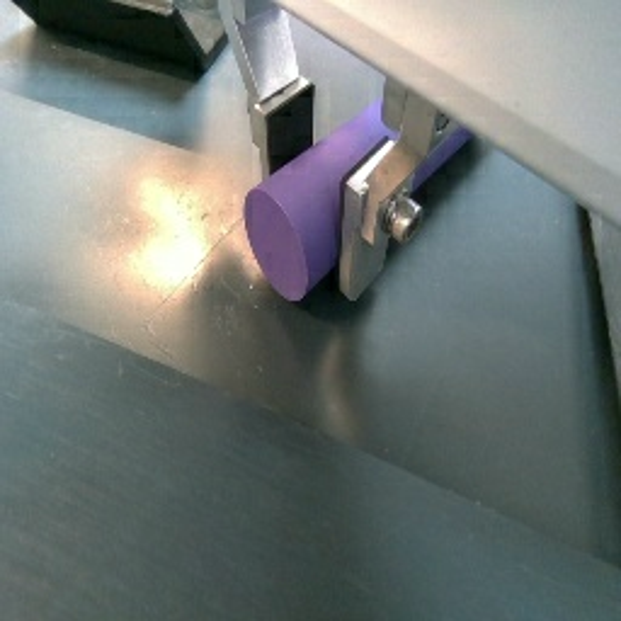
I need to know which of the spot at pixel 476,583 and the spot at pixel 433,416 is farther from the camera.
(A) the spot at pixel 476,583
(B) the spot at pixel 433,416
(B) the spot at pixel 433,416

8.4 cm — is the spot at pixel 508,418 closer than that to the camera?
(A) Yes
(B) No
(B) No

What's the z-distance of the spot at pixel 81,253 from the camera?
(A) 9.6 cm
(B) 3.7 cm
(C) 15.4 cm
(D) 6.0 cm
(C) 15.4 cm

how far is it the spot at pixel 294,299 to the spot at pixel 433,416
(A) 5.6 cm
(B) 3.2 cm
(A) 5.6 cm

depth of the spot at pixel 294,299
(A) 13.6 cm
(B) 6.2 cm
(A) 13.6 cm

Say whether the spot at pixel 117,197 is located less than 7 cm from the camera that shot this.
(A) No
(B) Yes
(A) No

I need the actual distance from the spot at pixel 158,270 to the spot at pixel 508,418, not the on-screen one.
(A) 7.0 cm
(B) 26.3 cm
(C) 13.6 cm
(D) 50.9 cm
(C) 13.6 cm

camera to the spot at pixel 158,270 distance pls
(A) 8.5 cm
(B) 15.2 cm
(B) 15.2 cm

